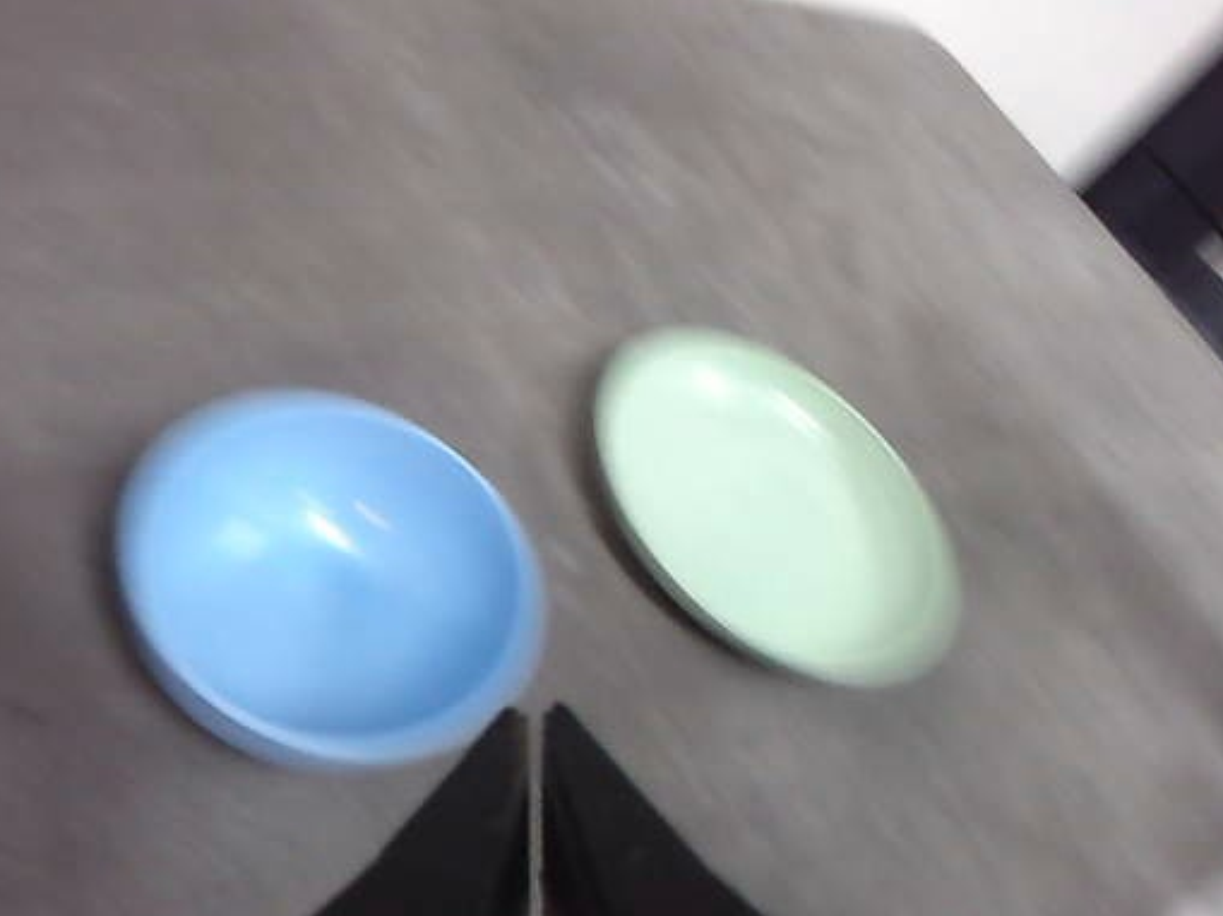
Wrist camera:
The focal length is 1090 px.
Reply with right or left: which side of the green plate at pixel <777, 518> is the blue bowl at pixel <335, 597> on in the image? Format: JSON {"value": "left"}
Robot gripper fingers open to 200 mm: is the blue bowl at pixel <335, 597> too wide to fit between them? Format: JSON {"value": false}
